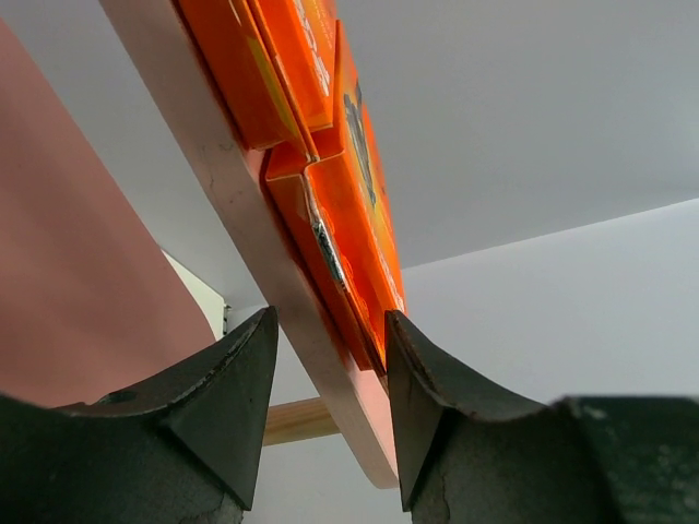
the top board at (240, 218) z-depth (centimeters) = 13.0
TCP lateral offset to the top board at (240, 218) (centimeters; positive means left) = +2.7
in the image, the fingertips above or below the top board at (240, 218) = below
